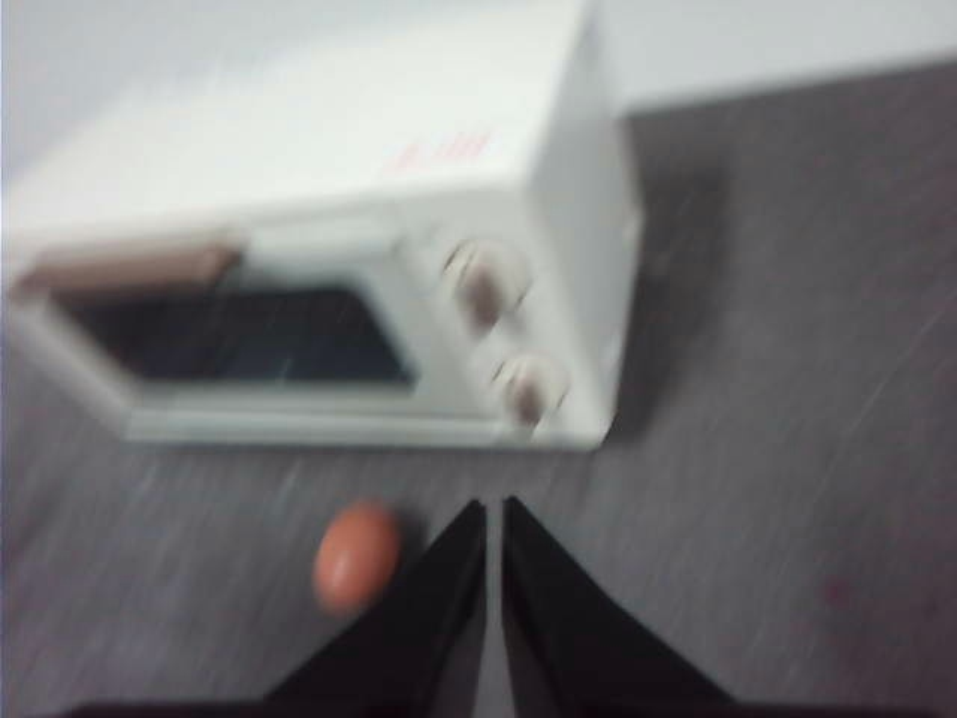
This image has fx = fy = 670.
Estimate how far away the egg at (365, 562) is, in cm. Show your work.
Actual size ≈ 4.1 cm
Endpoints: (322, 541), (390, 575)
Size in pixels = √((390 - 322)² + (575 - 541)²) = 76 px
Distance = focal length × actual size / size in pixels = 670 × 4.1 / 76 = 36.1 cm
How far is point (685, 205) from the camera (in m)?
0.542
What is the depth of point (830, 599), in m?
0.307
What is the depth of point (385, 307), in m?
0.330
